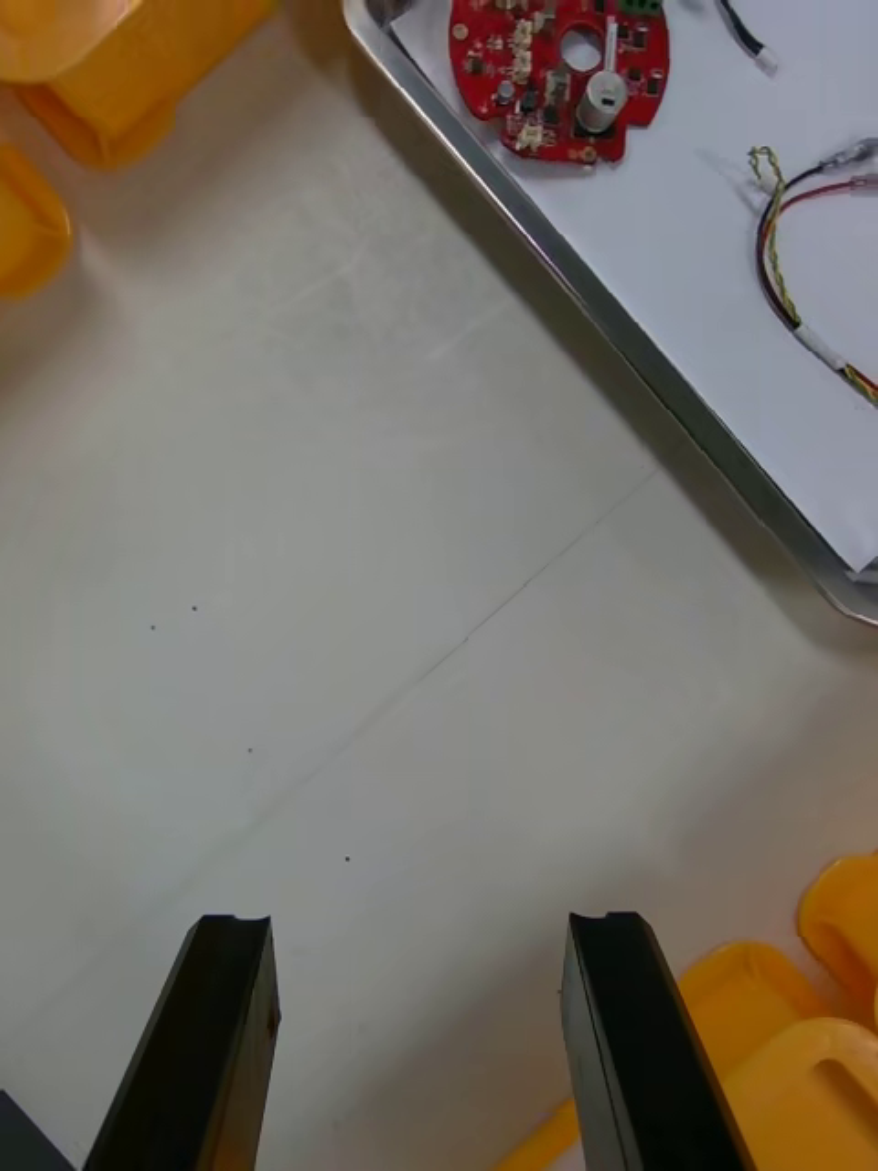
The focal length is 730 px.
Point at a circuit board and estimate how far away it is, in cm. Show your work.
Pixel: (558, 64)
Edges: (456, 84), (664, 84)
Apparent span = 664 − 456 = 208 px
True span ≈ 8.5 cm
Distance = focal length × true span ÷ apparent span = 730 × 8.5 ÷ 208 = 29.8 cm
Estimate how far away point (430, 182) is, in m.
0.298
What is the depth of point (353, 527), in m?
0.300
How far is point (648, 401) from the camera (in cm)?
30.0
